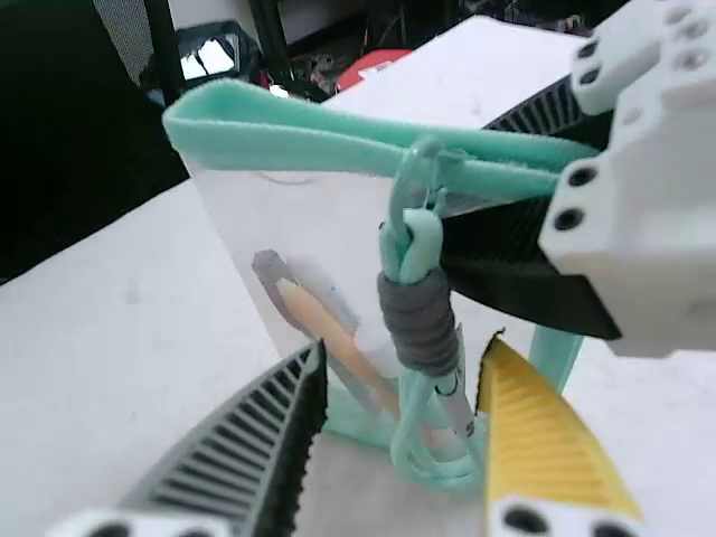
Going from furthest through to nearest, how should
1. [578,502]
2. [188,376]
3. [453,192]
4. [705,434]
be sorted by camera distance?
[188,376] → [705,434] → [453,192] → [578,502]

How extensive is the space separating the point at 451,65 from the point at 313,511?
513mm

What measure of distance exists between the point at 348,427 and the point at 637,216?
0.228 m

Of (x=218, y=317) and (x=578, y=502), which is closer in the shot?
(x=578, y=502)

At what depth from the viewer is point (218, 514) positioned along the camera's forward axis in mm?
76

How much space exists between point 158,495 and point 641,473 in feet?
0.852

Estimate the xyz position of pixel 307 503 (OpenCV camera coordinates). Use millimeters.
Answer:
(-28, 126, 272)

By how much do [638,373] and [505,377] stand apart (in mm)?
226

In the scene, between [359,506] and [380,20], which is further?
[380,20]

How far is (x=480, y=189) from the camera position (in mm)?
127

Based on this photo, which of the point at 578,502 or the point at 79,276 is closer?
the point at 578,502

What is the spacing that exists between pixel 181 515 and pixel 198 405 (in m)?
0.269

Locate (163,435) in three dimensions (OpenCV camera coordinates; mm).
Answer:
(-121, 104, 315)

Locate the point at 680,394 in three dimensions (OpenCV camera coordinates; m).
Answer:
(0.180, 0.070, 0.283)

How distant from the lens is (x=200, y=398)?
1.082 ft

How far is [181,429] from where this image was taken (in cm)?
31.7

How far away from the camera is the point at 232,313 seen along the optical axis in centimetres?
37.7

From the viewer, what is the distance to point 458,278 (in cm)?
13.2

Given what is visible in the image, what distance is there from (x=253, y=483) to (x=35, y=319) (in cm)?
40.2

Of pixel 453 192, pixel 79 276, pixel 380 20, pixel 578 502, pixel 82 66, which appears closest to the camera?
pixel 578 502

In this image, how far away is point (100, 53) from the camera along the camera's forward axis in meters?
0.583

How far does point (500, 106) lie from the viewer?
20.47 inches

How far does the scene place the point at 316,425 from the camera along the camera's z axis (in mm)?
112
